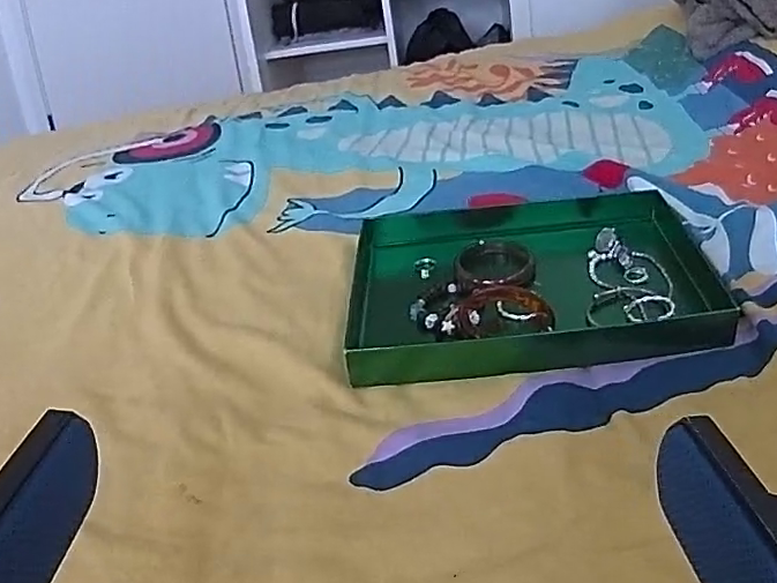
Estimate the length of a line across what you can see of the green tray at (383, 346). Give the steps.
Real size: about 31.6 cm
Edge pixels: (350, 304), (714, 269)
Size in the image = sqrt((714 - 350)^2 + (304 - 269)^2) = 366 px
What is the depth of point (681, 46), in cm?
113.9
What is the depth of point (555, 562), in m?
0.352
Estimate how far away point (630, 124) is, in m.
0.928
